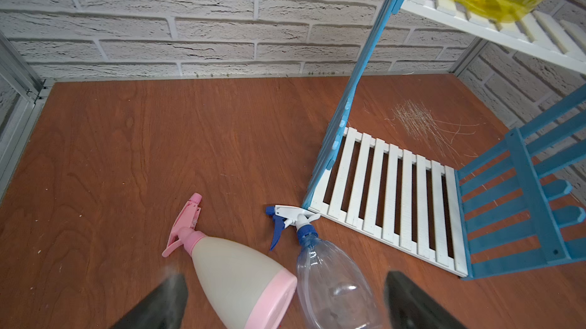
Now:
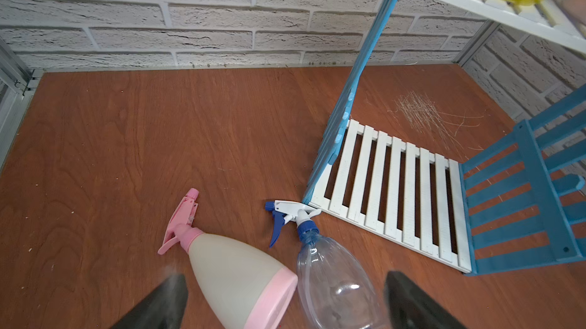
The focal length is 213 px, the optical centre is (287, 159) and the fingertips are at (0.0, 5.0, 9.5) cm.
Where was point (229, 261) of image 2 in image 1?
[231, 263]
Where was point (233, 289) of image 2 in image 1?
[234, 290]
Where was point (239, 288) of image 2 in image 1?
[240, 288]
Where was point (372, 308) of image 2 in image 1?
[369, 309]
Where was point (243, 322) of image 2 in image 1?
[244, 322]
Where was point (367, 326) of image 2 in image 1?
[363, 325]
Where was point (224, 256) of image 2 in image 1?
[226, 258]
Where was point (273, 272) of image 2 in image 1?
[273, 273]
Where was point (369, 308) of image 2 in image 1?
[366, 308]
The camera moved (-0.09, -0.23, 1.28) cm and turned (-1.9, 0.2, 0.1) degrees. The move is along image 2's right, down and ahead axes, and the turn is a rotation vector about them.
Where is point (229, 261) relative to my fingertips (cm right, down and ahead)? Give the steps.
In image 1: (231, 263)
Lens distortion: small
With the camera's turn undone = (231, 263) rotated by (1.9, -0.2, -0.1) degrees = (231, 255)
Disparity in y = 255 - 261 = -6 px, too small to triangulate
Depth ≈ 24.0 cm
Right of the camera ≈ -6.5 cm
Down from the camera ≈ 10.7 cm
Offset = (right, down, depth) - fingertips = (-6.5, 10.7, 24.0) - (0.0, 5.0, 9.5) = (-6.5, 5.7, 14.5) cm
Would closing now pinch that exact spot? no
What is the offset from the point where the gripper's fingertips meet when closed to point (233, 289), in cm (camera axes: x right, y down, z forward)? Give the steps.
In image 1: (234, 290)
Lens distortion: small
With the camera's turn undone = (234, 290) rotated by (1.9, -0.2, -0.1) degrees = (234, 281)
Disparity in y = 281 - 289 = -8 px, too small to triangulate
Depth ≈ 22.0 cm
Right of the camera ≈ -5.6 cm
Down from the camera ≈ 12.5 cm
Offset = (right, down, depth) - fingertips = (-5.6, 12.5, 22.0) - (0.0, 5.0, 9.5) = (-5.6, 7.5, 12.5) cm
Would closing now pinch that exact spot? no
